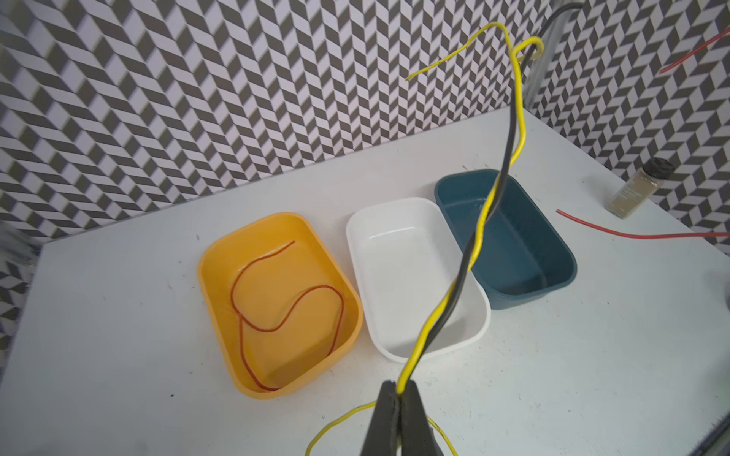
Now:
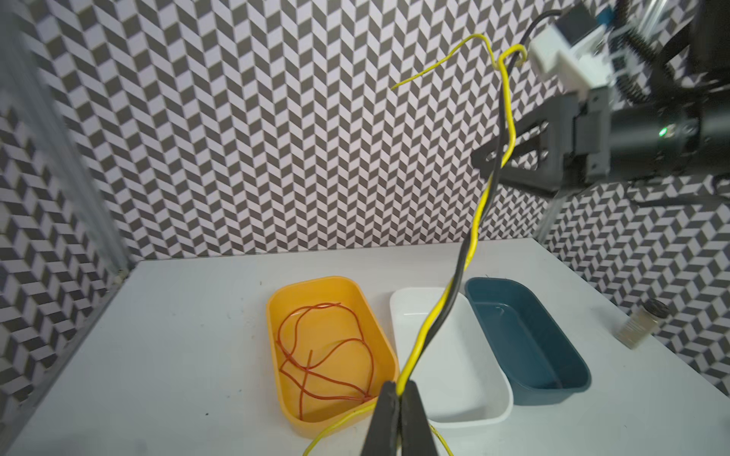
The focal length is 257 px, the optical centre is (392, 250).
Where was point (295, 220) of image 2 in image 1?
[213, 150]
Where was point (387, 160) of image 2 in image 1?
[305, 29]
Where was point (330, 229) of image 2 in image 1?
[266, 149]
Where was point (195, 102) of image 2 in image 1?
out of view
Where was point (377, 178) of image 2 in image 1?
[300, 62]
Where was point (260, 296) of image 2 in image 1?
[200, 255]
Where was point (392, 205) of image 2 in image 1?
[334, 100]
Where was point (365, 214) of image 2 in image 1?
[302, 121]
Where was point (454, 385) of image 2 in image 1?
[430, 303]
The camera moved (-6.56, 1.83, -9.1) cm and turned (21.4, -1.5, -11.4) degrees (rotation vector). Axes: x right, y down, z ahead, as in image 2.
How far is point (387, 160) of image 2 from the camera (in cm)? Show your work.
Match in image 1: (305, 29)
Lens distortion: small, but non-square pixels can throw off triangulation
Estimated depth ≈ 60.7 cm
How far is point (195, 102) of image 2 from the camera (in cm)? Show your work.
Match in image 1: out of view, so can't triangulate
Estimated depth ≈ 44.0 cm
